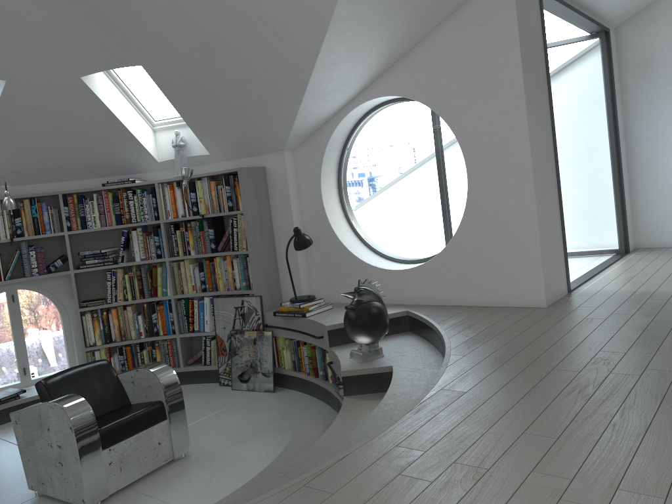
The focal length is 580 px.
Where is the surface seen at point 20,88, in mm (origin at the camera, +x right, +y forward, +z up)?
(-2583, 4765, 1198)

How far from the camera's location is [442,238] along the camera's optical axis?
2464 centimetres

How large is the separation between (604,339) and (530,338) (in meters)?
0.41

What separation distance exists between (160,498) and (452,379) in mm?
1949

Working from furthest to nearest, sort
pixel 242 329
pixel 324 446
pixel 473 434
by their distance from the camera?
pixel 242 329
pixel 324 446
pixel 473 434

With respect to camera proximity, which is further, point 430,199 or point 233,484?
point 430,199

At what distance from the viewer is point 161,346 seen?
5839mm

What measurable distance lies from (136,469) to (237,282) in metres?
2.16

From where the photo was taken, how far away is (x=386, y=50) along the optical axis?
4.46 metres

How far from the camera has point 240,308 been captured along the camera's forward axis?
216 inches

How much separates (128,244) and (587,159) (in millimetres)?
24916

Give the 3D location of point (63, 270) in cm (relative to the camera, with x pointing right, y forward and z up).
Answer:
(-270, 578, -36)

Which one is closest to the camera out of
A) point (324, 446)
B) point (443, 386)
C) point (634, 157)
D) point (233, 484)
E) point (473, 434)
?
point (473, 434)

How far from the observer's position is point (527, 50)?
13.9ft

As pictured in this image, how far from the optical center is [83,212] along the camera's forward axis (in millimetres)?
5664

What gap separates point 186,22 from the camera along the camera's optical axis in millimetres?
4085

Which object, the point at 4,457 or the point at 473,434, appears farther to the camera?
the point at 4,457

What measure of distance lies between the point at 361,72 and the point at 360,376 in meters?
2.36

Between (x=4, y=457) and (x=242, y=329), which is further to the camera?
(x=242, y=329)

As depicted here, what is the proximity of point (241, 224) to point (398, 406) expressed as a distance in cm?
279

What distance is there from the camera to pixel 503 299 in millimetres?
4428

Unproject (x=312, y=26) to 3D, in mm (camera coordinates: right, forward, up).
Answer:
(-157, 3822, 1366)

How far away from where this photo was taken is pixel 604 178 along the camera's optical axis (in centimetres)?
2634
